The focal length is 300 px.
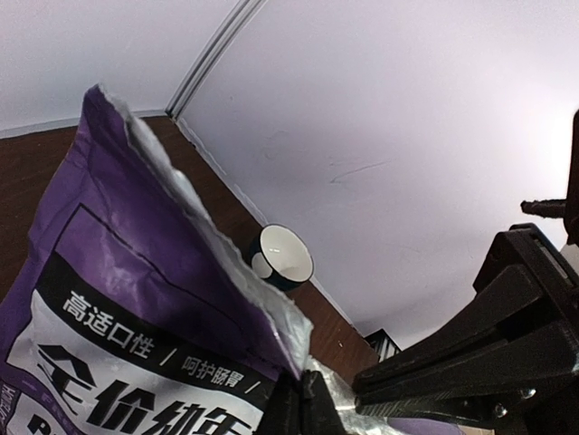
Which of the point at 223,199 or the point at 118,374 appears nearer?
the point at 118,374

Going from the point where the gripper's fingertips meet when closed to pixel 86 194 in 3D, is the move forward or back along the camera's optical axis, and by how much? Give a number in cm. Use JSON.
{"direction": "back", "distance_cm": 1.7}

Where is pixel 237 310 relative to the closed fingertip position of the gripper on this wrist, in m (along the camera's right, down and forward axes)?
(-0.021, -0.025, 0.005)

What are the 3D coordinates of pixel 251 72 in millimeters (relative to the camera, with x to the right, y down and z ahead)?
(-96, -317, 571)

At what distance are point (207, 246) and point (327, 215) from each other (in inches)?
21.04

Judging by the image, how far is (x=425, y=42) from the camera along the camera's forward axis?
433 millimetres

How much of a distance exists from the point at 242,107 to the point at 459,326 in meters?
0.611

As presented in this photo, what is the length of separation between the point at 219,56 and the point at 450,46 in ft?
1.524

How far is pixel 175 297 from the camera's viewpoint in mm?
92

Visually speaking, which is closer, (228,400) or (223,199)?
(228,400)

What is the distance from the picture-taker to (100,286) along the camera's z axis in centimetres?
7.9

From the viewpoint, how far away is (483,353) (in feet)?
0.272

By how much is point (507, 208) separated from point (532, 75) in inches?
9.81

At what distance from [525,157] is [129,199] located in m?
0.586

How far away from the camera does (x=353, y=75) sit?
50.3cm

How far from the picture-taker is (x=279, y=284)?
1.534ft

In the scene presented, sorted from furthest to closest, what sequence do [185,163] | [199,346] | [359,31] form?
[185,163], [359,31], [199,346]

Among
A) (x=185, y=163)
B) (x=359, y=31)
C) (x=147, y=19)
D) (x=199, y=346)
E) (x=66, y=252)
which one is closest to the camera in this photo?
(x=66, y=252)

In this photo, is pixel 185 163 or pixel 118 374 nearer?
pixel 118 374

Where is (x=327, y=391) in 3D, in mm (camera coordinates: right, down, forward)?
(8, 46, 77)

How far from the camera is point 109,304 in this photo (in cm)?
8.1

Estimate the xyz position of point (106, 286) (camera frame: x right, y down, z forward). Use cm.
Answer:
(-5.9, 1.8, 8.0)

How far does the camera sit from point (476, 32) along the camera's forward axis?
0.390 meters

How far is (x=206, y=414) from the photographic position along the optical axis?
11.2cm

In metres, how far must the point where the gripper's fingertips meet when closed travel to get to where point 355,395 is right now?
0.022

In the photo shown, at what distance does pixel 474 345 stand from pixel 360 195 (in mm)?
497

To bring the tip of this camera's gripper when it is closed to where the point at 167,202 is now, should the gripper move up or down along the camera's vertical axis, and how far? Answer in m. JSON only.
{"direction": "up", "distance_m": 0.060}
